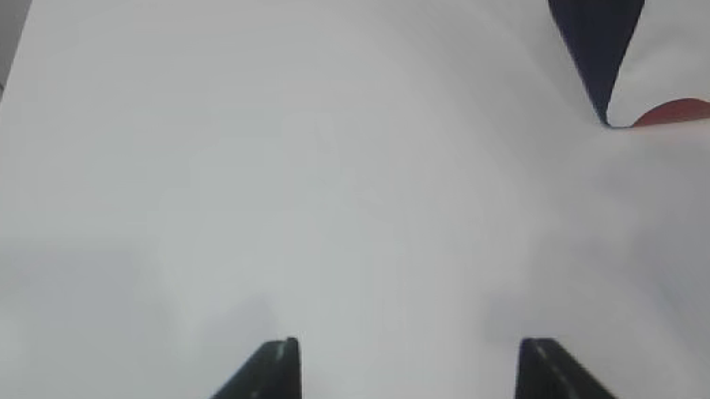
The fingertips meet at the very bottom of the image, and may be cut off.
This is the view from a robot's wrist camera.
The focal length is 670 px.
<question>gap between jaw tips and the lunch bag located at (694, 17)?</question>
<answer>30.1 cm</answer>
